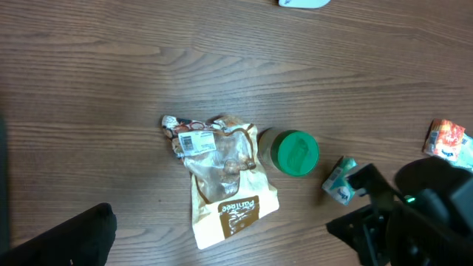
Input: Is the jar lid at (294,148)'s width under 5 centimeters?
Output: nope
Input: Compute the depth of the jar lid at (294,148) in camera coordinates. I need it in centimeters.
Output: The jar lid at (294,148) sits about 34.1 centimeters away.
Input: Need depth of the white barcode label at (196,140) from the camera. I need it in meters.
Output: Somewhere near 0.346 meters.
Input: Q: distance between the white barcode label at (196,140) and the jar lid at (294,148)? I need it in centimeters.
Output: About 14.1 centimeters apart.
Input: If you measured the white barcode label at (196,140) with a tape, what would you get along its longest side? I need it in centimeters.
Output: It's 4.8 centimeters long.
